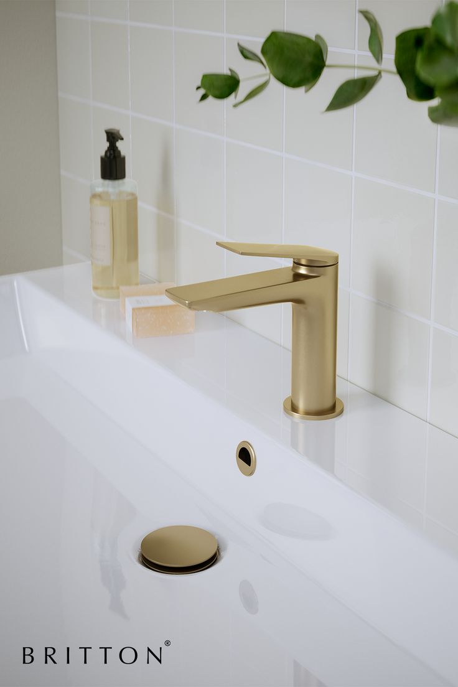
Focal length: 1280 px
The range from the camera to the green leaf located at (409, 63) is 0.832 m.
Comparing the soap dispenser bottle and the gold drain stopper, the more distant object is the soap dispenser bottle.
The real-world width of the soap dispenser bottle is close to 0.050 m.
The object referred to as the gold drain stopper is roughly 0.065 m long.
Physically, the soap dispenser bottle is about 0.185 m in length.
